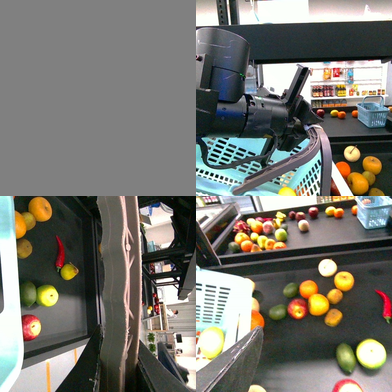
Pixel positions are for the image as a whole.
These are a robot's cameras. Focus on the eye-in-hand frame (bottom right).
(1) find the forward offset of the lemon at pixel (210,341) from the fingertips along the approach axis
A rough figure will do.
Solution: About 23 centimetres.
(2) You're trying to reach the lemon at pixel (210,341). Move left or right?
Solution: Pretty sure it's left.
